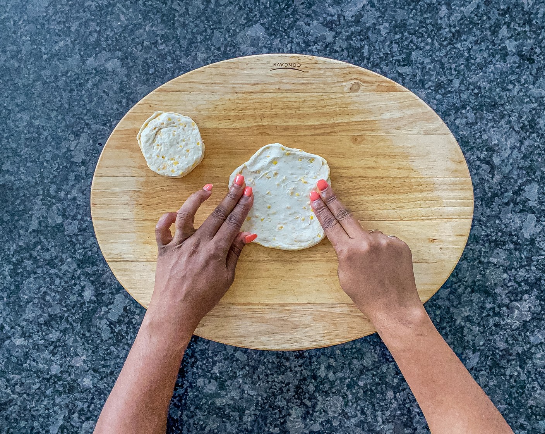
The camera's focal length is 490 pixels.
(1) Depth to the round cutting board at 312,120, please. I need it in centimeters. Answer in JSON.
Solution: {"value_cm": 52}
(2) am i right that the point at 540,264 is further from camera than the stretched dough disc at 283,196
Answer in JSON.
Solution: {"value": true}
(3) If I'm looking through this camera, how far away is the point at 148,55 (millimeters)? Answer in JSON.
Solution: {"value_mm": 649}
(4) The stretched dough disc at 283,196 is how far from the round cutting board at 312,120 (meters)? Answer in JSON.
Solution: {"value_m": 0.09}
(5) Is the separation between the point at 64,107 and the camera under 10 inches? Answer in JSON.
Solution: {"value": false}
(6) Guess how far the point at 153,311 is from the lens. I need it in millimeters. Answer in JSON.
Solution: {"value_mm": 512}
